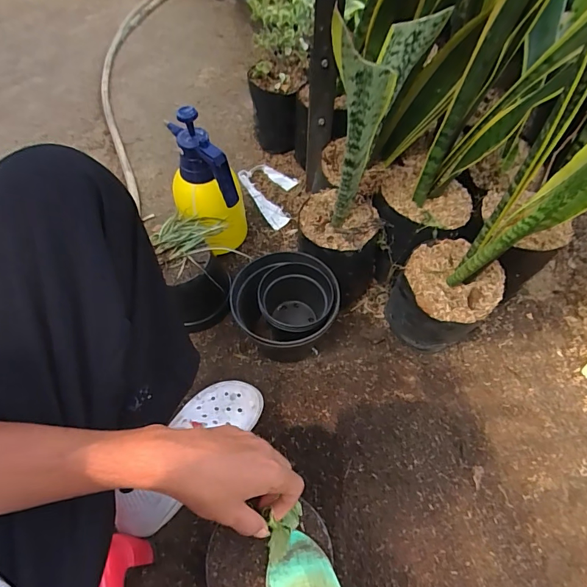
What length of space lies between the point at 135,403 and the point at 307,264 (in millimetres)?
359

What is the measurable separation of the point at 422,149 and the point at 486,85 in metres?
0.20

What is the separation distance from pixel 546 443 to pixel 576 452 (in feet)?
0.14

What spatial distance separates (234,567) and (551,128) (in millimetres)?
513

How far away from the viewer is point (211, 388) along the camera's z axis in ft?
2.24

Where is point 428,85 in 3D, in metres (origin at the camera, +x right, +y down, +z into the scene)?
(0.211, -0.326, 0.639)

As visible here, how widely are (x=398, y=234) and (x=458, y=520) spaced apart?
44.7cm

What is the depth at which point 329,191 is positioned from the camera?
73.9 centimetres

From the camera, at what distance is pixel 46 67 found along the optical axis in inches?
52.16

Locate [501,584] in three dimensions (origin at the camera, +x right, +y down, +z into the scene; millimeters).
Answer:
(285, 400, 545)

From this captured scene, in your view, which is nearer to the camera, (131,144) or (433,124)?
(433,124)

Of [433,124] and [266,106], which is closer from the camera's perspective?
[433,124]

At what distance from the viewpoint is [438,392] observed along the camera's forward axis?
0.70 meters

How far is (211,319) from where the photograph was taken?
2.551ft

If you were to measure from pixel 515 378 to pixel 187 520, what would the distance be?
23.35 inches

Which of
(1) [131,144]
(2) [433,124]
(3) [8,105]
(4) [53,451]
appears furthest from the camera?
(3) [8,105]

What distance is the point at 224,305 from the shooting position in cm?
77.5

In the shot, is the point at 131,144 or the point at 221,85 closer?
the point at 131,144

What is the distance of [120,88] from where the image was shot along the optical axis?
4.092 feet

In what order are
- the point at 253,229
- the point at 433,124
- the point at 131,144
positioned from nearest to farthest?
the point at 433,124 < the point at 253,229 < the point at 131,144

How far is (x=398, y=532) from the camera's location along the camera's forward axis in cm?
52.5

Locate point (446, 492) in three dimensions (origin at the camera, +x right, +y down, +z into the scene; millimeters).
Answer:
(218, 283, 567)

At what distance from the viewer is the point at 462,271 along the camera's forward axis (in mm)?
596
